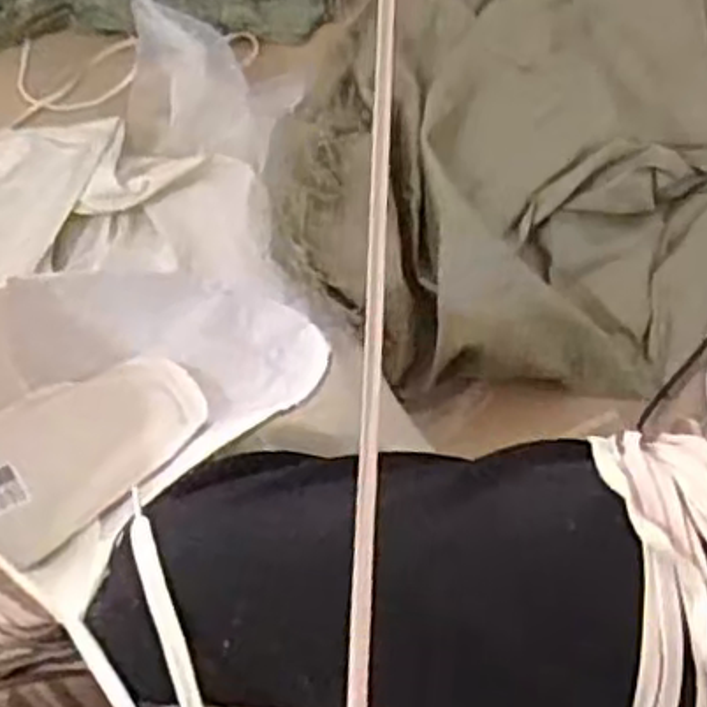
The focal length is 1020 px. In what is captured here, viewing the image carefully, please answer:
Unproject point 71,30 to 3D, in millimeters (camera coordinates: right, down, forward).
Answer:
(-301, -345, 1087)

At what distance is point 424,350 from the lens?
0.859m

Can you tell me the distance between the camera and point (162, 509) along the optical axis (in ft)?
1.478

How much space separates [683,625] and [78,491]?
0.967ft

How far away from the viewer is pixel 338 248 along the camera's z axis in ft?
2.749

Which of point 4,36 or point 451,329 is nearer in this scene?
point 451,329

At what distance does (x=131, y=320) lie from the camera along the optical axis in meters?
0.565

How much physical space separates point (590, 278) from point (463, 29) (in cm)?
32.9

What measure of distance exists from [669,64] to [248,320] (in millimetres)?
628

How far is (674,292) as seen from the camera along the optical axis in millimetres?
906

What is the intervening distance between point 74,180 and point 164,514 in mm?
548

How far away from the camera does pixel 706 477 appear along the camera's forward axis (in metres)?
0.429

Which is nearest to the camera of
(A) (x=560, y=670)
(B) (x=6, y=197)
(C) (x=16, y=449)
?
(A) (x=560, y=670)

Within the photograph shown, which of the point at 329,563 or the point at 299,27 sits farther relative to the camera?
the point at 299,27

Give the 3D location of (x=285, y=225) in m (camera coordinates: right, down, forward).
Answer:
(-0.056, -0.106, 0.850)

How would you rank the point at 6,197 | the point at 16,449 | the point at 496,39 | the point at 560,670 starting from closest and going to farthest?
the point at 560,670
the point at 16,449
the point at 6,197
the point at 496,39

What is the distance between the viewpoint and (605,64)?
1.007 m

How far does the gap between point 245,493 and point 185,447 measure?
3.41 inches

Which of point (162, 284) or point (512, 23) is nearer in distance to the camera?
point (162, 284)

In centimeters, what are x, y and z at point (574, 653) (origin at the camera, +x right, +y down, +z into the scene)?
(8.9, 12.0, 42.0)

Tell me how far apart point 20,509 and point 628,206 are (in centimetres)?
58.6

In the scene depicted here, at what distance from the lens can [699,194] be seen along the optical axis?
92.2 cm

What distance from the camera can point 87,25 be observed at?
1.087 metres
